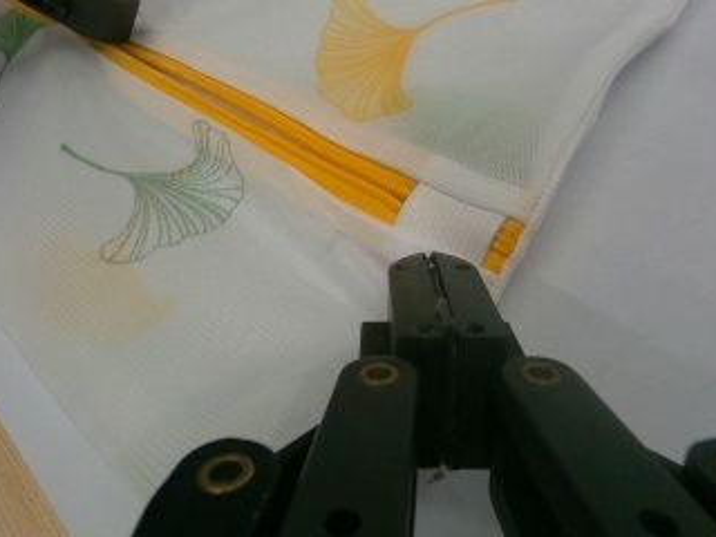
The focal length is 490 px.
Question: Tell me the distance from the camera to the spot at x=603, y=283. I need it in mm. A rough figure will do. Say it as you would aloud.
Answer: One hundred one millimetres.

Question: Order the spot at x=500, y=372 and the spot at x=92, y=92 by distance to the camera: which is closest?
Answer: The spot at x=500, y=372.

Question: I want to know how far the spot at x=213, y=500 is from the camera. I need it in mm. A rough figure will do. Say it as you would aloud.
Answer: Fifty-two millimetres.

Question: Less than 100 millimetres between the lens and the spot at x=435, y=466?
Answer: Yes.

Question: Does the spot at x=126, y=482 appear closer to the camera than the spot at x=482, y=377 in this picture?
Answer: No.

